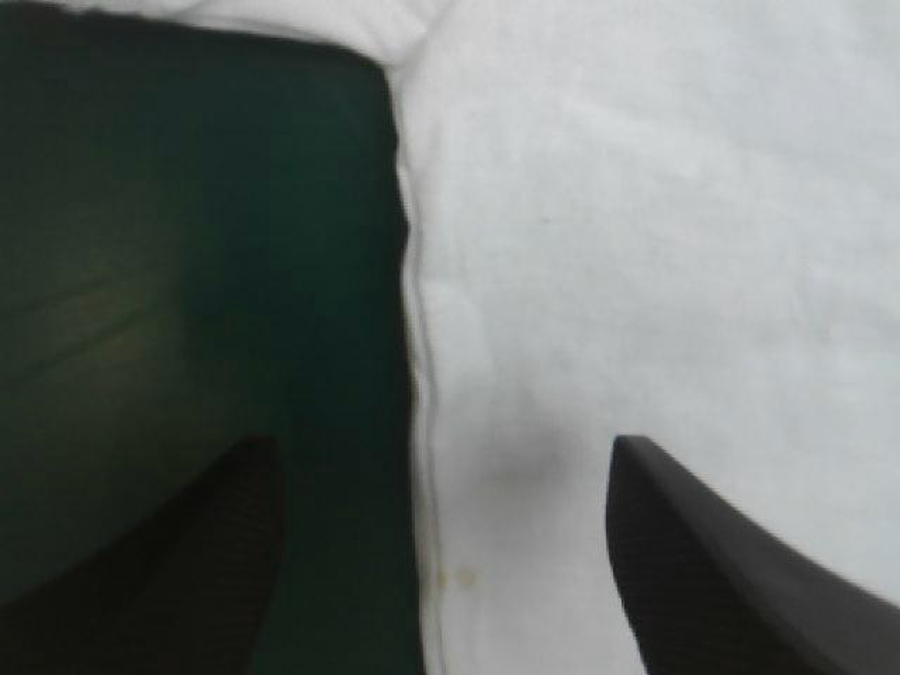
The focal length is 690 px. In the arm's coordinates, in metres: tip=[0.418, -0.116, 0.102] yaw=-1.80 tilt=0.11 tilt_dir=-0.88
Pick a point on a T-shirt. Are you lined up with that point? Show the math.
T-shirt: at (651, 186)
Spot straight below the gripper: (442, 420)
Gap right in the picture ≈ 0.042 m
Gap up in the picture ≈ 0.047 m
Picture right, in the arm's axes = (cos(yaw), sin(yaw)) = (cos(-1.80), sin(-1.80)) = (-0.227, -0.974)
Picture up, in the arm's axes = (-sin(yaw), cos(yaw)) = (0.974, -0.227)
Move = gap right · picture right + gap up · picture up = 0.042 · (-0.227, -0.974) + 0.047 · (0.974, -0.227) = (0.036, -0.052) m
Target = tip + move = (0.418, -0.116) + (0.036, -0.052) = (0.454, -0.168) m
Length of the move = √(0.036² + (-0.052)²) = 0.063 m
Lined up (within 0.02 m)? 0.063 ≥ 0.02, so no
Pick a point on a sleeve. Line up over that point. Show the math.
Sleeve: at (380, 28)
Spot straight below the gripper: (442, 420)
Gap right in the picture ≈ -0.009 m
Gap up in the picture ≈ 0.077 m
Picture right, in the arm's axes = (cos(yaw), sin(yaw)) = (cos(-1.80), sin(-1.80)) = (-0.227, -0.974)
Picture up, in the arm's axes = (-sin(yaw), cos(yaw)) = (0.974, -0.227)
Move = gap right · picture right + gap up · picture up = -0.009 · (-0.227, -0.974) + 0.077 · (0.974, -0.227) = (0.077, -0.009) m
Target = tip + move = (0.418, -0.116) + (0.077, -0.009) = (0.495, -0.125) m
Length of the move = √(0.077² + (-0.009)²) = 0.078 m
Lined up already (within 0.02 m)? 0.078 ≥ 0.02, so no
